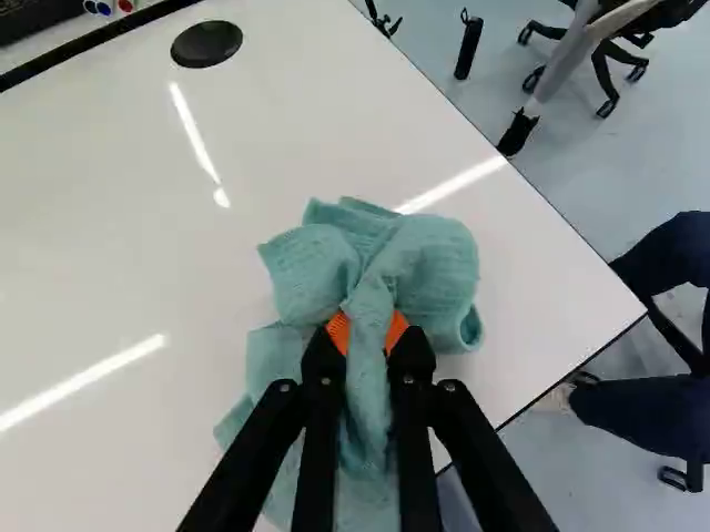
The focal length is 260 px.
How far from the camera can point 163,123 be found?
279 millimetres

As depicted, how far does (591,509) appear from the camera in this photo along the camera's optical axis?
2.550ft

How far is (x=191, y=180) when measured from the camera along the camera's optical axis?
10.03 inches

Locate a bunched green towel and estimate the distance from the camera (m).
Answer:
(433,267), 0.144 m

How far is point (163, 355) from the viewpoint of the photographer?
0.663 ft

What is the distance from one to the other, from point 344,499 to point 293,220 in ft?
0.66

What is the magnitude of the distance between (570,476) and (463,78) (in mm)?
1789

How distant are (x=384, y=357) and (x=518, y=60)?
2020 mm

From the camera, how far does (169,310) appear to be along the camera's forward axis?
21.3 centimetres

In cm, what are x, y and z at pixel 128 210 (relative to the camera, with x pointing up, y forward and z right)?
(6.2, 24.4, -22.1)

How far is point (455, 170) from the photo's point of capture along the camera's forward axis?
25.4 cm

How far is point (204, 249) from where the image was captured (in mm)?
230

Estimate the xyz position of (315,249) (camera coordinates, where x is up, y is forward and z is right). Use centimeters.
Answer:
(1.5, 15.6, -2.9)

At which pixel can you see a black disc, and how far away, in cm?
[206, 45], 31.7 cm

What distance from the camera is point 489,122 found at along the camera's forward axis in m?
1.33

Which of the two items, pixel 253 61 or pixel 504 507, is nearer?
pixel 504 507

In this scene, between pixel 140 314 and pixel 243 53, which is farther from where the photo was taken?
pixel 243 53

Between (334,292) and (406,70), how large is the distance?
11.48 inches

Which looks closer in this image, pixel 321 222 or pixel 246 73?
pixel 321 222
